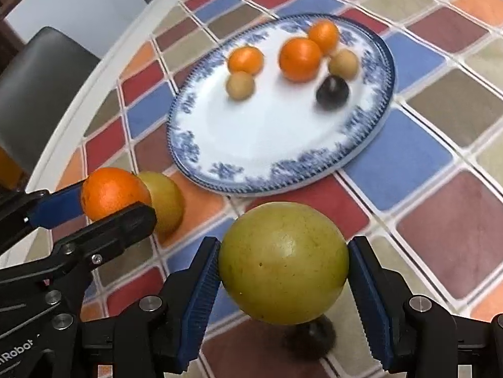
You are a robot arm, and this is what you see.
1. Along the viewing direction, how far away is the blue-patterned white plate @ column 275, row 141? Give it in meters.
0.250 m.
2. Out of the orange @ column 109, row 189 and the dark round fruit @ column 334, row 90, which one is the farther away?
The dark round fruit.
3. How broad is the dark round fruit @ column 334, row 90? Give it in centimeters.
2.4 cm.
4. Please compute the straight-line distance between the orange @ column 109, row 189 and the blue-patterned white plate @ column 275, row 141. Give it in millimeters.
143 mm.
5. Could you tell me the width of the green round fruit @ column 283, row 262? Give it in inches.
1.8 in.
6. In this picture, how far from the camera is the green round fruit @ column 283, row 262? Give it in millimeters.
94 mm.
